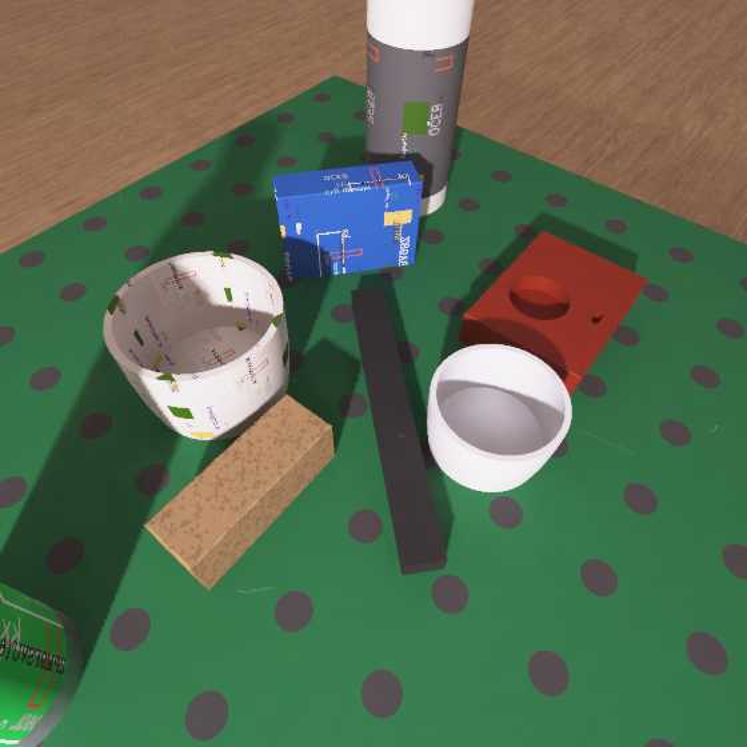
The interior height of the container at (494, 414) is 3.1 cm.
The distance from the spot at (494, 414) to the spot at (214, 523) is 14.7 cm.
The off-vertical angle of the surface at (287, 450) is 90°.
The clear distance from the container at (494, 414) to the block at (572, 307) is 1.6 cm.
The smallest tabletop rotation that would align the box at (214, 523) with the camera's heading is 37°.
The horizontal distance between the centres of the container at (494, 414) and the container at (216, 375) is 14.7 cm.
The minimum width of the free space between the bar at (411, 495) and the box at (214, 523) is 2.3 cm.
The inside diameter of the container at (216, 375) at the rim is 7.5 cm.
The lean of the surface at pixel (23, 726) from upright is 0°.
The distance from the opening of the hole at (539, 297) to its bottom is 1.1 cm.
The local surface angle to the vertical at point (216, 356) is 90°.
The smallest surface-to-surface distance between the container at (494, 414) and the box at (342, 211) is 10.4 cm.
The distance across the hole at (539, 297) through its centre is 3.5 cm.
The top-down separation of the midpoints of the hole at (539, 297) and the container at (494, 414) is 8.9 cm.
